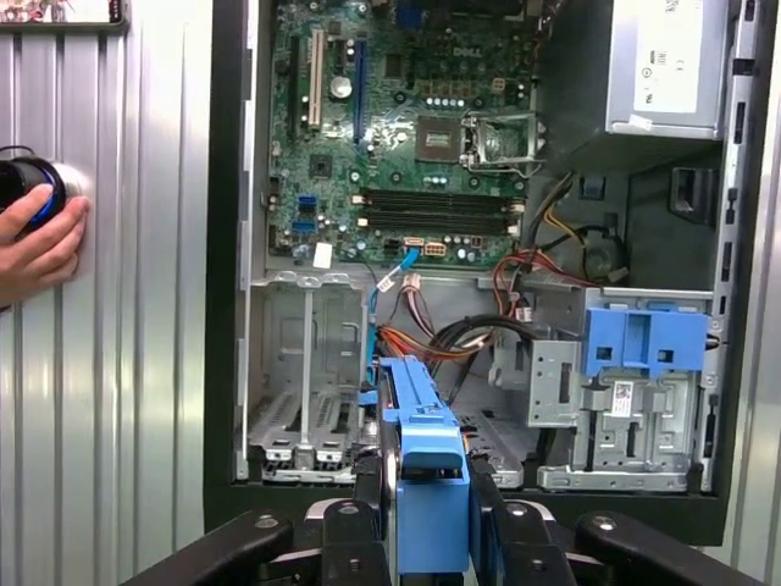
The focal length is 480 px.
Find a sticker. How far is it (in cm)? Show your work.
Pixel: (668, 23)
Edges: (638, 56), (701, 56)
Span in pixels = 701 - 638 = 63 px
Physical span ≈ 4.3 cm
Depth = focal length × physical span / span in pixels = 480 × 4.3 / 63 = 32.8 cm
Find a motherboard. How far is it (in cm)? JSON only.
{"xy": [405, 122], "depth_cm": 45.3}
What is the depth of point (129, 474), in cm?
48.0
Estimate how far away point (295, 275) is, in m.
0.321
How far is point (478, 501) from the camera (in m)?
0.123
